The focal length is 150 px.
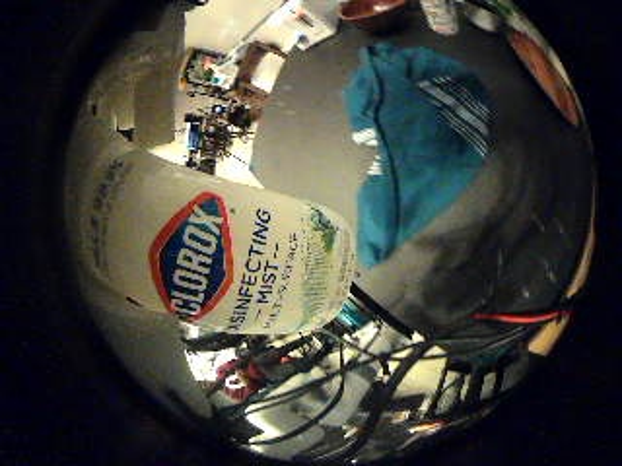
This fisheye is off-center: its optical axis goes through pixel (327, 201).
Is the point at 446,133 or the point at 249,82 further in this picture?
the point at 249,82

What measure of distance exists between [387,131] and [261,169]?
481mm

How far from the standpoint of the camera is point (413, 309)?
0.705 feet

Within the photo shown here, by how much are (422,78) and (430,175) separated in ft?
0.499

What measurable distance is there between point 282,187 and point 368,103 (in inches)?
13.27

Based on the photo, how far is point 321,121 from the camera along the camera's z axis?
13.70 inches

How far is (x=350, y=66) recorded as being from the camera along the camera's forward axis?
29.0 cm

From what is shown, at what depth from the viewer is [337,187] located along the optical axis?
32.2 centimetres

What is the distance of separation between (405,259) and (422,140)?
0.667ft

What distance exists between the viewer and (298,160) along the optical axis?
400 millimetres

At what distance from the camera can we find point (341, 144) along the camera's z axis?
0.314 m

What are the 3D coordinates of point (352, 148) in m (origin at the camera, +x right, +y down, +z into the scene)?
(0.045, -0.102, 0.298)

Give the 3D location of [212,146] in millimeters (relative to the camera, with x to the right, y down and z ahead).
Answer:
(-3191, -1348, 3107)

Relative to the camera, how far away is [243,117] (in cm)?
231.2

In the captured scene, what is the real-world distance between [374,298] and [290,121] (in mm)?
533

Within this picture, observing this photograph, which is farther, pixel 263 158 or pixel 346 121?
pixel 263 158

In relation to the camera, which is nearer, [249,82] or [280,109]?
[280,109]

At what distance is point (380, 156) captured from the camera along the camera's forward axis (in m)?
0.243

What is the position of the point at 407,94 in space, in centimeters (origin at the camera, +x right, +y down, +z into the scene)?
(11.4, -15.4, 17.4)

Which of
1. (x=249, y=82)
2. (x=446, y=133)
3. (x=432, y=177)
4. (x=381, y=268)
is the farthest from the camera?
(x=249, y=82)

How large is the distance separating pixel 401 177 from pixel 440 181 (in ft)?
0.212

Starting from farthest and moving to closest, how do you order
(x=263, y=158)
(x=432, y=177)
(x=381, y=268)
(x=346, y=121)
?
(x=263, y=158) → (x=346, y=121) → (x=381, y=268) → (x=432, y=177)

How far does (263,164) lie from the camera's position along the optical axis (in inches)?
20.66
